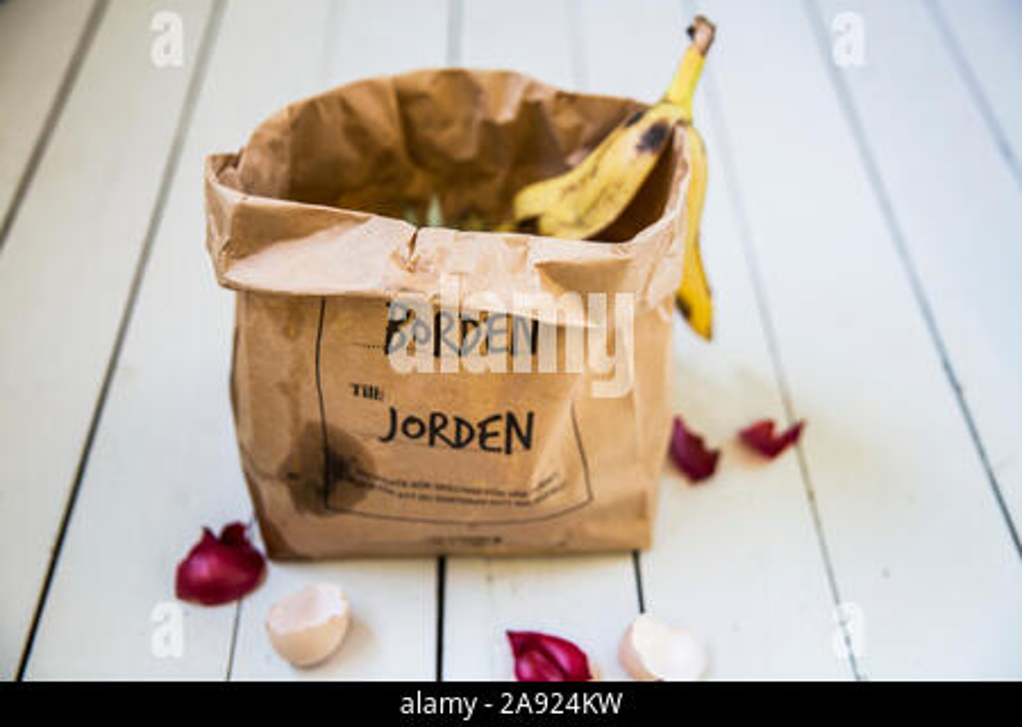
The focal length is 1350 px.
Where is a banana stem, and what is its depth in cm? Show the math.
Pixel: (691, 67)
Endpoints: (682, 117), (705, 19)
Apparent size = √((705 - 682)² + (117 - 19)²) = 101 px
Real size ≈ 4.6 cm
Depth = focal length × real size / apparent size = 1350 × 4.6 / 101 = 61.5 cm
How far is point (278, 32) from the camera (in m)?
0.904
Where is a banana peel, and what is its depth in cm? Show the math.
Pixel: (627, 178)
Endpoints: (591, 237), (698, 17)
Apparent size = √((698 - 591)² + (237 - 17)²) = 245 px
Real size ≈ 11.6 cm
Depth = focal length × real size / apparent size = 1350 × 11.6 / 245 = 63.9 cm
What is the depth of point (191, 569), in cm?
64.5
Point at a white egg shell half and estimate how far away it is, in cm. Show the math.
Pixel: (662, 653)
Endpoints: (621, 641), (707, 664)
Apparent size = √((707 - 621)² + (664 - 641)²) = 89 px
Real size ≈ 4.2 cm
Depth = focal length × real size / apparent size = 1350 × 4.2 / 89 = 63.7 cm
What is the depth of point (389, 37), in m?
0.915
